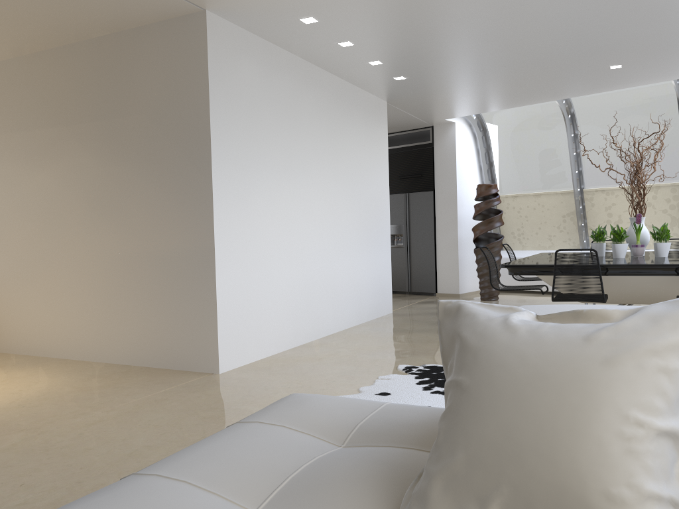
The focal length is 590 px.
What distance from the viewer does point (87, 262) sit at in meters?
5.36

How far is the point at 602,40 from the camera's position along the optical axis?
18.7 feet

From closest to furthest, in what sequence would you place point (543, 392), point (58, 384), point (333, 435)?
1. point (543, 392)
2. point (333, 435)
3. point (58, 384)

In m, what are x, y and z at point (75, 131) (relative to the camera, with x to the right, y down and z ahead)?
(-2.41, -1.12, 5.36)

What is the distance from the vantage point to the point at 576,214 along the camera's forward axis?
9.52m

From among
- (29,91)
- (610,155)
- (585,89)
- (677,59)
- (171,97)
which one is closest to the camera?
(171,97)

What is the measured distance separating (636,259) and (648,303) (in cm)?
45

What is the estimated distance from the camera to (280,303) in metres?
5.57

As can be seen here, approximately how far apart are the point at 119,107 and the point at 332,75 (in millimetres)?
2471

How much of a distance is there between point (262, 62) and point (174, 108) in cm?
100

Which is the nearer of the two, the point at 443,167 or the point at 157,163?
the point at 157,163

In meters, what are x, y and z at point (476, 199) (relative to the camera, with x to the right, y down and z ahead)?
(2.15, -0.87, 9.22)

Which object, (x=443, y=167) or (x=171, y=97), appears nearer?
(x=171, y=97)

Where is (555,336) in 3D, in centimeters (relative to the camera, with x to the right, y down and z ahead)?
(41, 16, 113)

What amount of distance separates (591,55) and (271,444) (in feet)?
19.4

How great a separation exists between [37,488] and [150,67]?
349cm

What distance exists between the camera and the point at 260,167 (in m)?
5.30

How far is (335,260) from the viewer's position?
6601 mm

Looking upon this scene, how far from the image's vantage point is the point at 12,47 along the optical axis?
5.39 meters

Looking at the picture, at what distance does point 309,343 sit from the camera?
5967 millimetres

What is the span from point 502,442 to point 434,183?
9.18 m

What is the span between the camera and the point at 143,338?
5086 mm

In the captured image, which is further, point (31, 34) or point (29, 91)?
point (29, 91)
